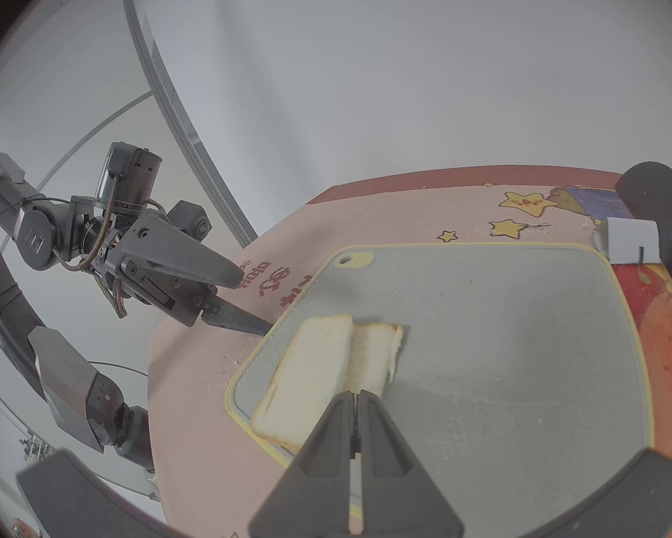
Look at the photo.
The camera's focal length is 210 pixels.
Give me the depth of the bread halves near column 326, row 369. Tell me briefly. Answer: 10.6 centimeters.
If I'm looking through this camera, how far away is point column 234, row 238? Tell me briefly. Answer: 46.2 centimeters from the camera.
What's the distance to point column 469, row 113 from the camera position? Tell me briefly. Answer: Somewhere near 27.2 centimeters.
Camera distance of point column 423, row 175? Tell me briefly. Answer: I'd say 37.9 centimeters.
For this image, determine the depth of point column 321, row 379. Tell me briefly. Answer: 10.2 centimeters, roughly.
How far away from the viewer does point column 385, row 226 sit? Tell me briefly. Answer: It's about 26.0 centimeters away.
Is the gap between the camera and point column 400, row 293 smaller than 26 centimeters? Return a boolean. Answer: true
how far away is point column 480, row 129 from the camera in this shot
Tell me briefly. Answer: That's 27.7 centimeters.
